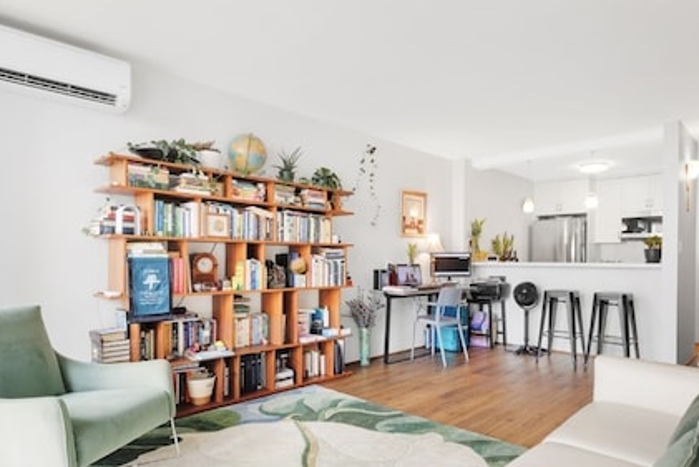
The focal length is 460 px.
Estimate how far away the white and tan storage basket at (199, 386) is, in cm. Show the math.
Endpoints: (200, 367), (200, 405)
Physical size ≈ 27.1 cm
Size in the image = 405 − 367 = 38 px
Distance = focal length × physical size / size in the image = 460 × 27.1 / 38 = 328.1 cm
